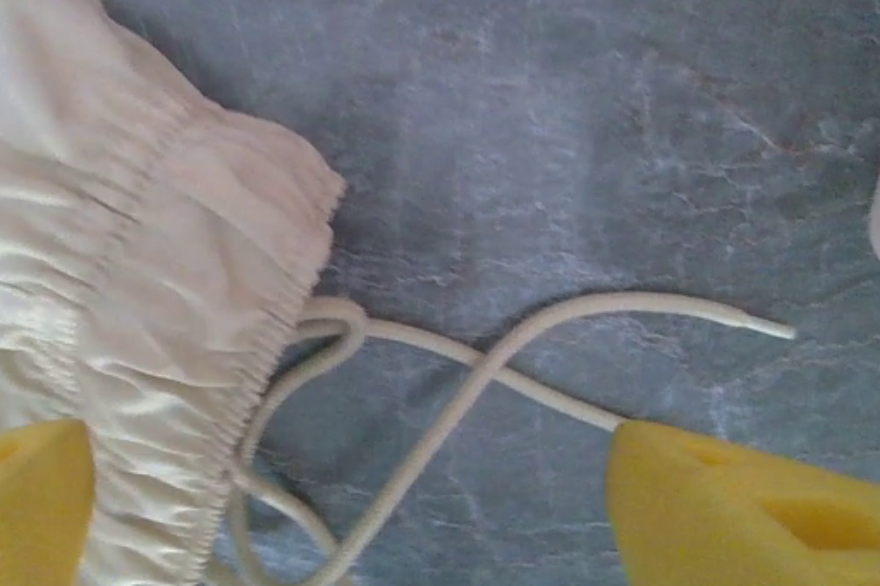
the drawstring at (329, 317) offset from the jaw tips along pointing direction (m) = 0.089
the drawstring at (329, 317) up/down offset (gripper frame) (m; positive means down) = 0.041
